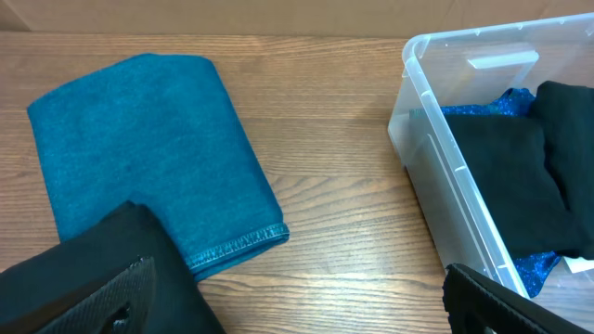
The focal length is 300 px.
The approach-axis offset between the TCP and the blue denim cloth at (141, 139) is 10.1 in.
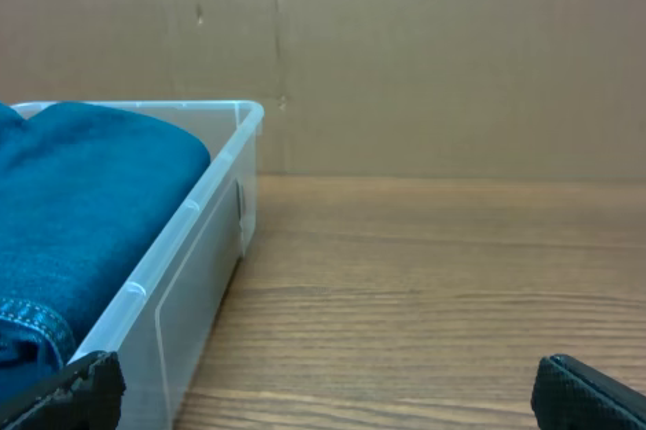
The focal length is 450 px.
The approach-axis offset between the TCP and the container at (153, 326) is 4.0 in.
